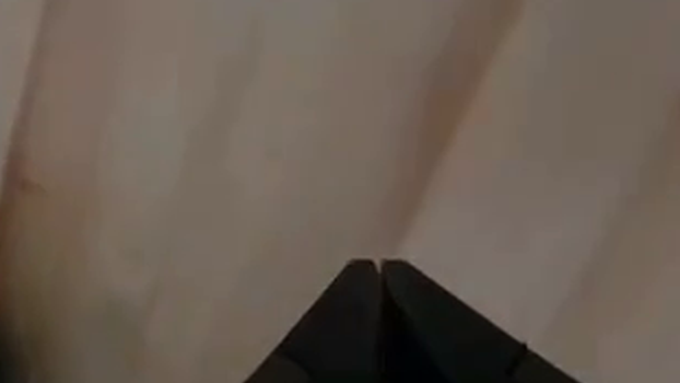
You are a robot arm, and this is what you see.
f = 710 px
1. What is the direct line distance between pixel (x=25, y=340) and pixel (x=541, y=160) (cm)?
The distance is about 20.2 centimetres.
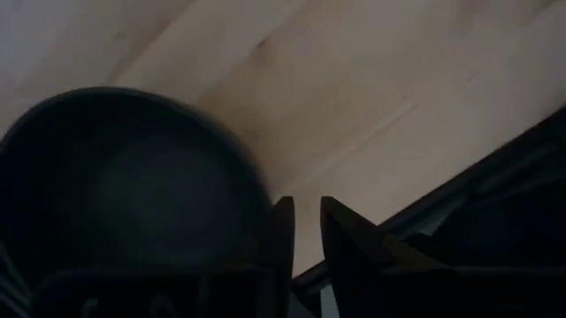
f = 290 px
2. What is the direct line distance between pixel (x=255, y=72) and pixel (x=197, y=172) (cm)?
The distance is about 8.4 centimetres.
